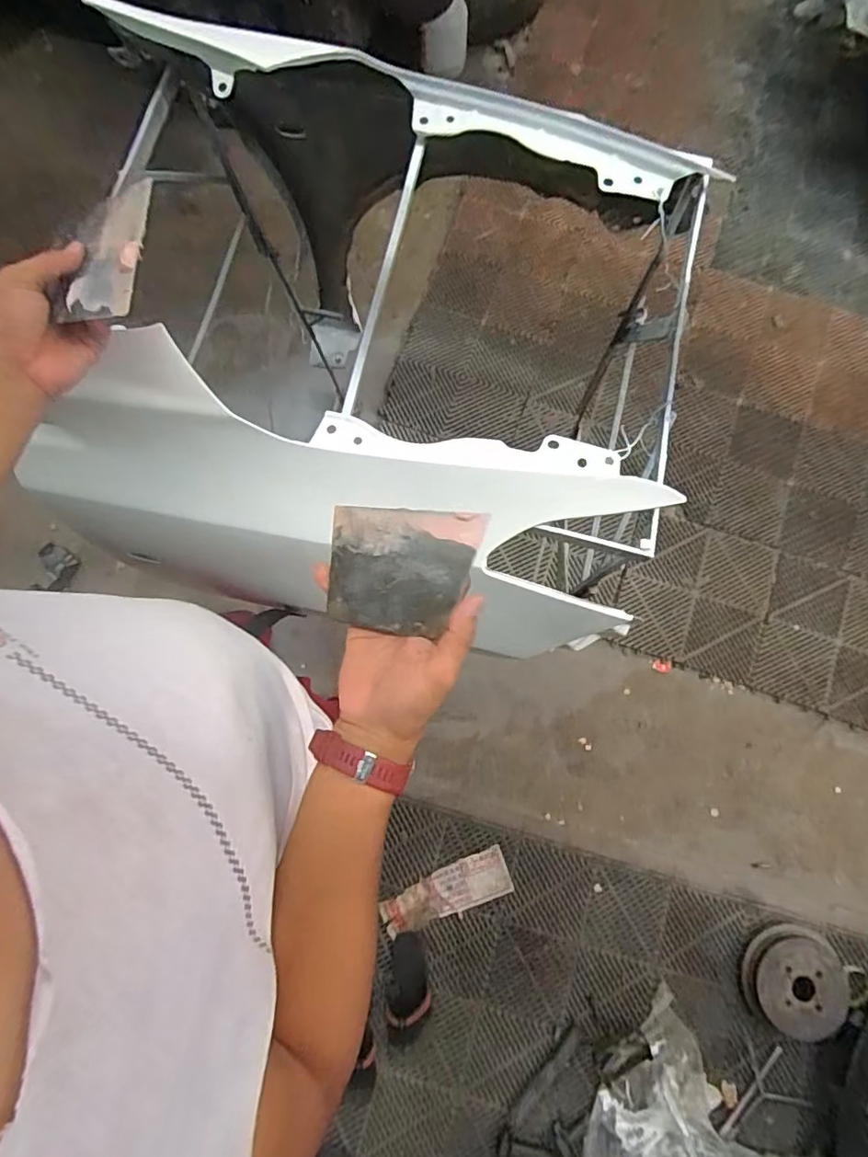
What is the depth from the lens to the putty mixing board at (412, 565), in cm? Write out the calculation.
Opposite edges: (328, 573), (471, 573)
True span across the view ~ 11.4 cm
Apparent span = 471 - 328 = 143 px
Focal length ~ 560 px
Distance = focal length * true span / apparent span = 560 * 11.4 / 143 = 44.6 cm
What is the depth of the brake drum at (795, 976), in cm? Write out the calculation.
Opposite edges: (794, 924), (795, 1041)
True span across the view ~ 27.6 cm
Apparent span = sqrt((795 - 794)**2 + (1041 - 924)**2) = 117 px
Distance = focal length * true span / apparent span = 560 * 27.6 / 117 = 132.1 cm
